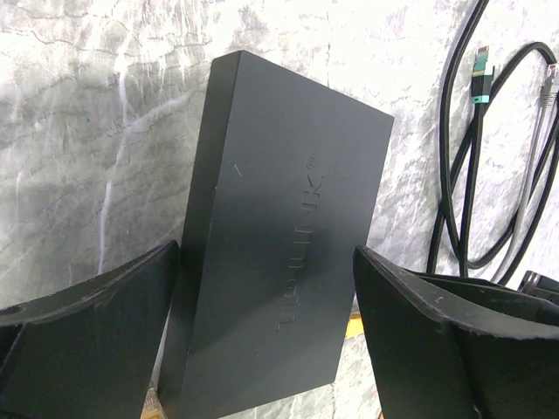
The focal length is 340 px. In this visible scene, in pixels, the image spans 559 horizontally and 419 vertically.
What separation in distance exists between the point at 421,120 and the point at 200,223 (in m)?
0.185

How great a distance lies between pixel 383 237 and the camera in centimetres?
24.6

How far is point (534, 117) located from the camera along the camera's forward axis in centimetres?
36.7

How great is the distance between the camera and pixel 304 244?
162 millimetres

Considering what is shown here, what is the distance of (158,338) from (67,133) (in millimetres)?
82

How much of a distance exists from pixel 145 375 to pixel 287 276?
0.071 meters

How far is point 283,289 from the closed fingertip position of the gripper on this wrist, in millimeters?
23

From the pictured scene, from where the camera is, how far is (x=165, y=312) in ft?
0.443

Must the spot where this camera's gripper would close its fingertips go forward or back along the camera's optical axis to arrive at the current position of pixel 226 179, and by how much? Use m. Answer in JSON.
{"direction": "back", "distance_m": 0.019}

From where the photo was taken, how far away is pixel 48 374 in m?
0.067

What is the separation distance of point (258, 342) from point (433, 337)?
10.1cm

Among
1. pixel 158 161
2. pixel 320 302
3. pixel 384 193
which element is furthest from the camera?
pixel 384 193

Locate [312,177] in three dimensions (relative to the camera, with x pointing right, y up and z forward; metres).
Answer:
(0.016, 0.016, 0.158)

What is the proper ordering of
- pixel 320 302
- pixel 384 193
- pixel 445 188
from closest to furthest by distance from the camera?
pixel 320 302 < pixel 384 193 < pixel 445 188

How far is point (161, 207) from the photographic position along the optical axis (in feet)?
0.479

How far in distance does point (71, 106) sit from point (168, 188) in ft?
0.151

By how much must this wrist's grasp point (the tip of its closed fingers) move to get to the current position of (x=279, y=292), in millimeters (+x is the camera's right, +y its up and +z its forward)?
(7, -20, 10)

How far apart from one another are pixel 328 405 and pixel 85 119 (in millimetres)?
241

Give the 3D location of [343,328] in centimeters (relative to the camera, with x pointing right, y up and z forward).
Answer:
(3.7, -6.7, 19.5)

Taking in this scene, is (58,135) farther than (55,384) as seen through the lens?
Yes

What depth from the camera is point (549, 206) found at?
1.508ft

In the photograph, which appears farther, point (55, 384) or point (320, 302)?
point (320, 302)

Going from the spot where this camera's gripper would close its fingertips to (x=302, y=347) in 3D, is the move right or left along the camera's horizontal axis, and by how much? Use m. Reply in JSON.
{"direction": "right", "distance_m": 0.019}

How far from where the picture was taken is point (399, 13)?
0.685 feet

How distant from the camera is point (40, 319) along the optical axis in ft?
0.220

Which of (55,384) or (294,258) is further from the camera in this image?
(294,258)

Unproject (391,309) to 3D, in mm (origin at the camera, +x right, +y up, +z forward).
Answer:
(33, -28, 99)
